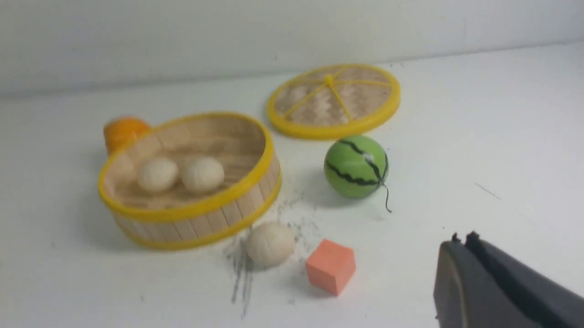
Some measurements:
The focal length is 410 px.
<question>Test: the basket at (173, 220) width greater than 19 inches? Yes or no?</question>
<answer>No.</answer>
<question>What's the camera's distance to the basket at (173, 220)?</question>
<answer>The camera is 17.8 inches from the basket at (173, 220).</answer>
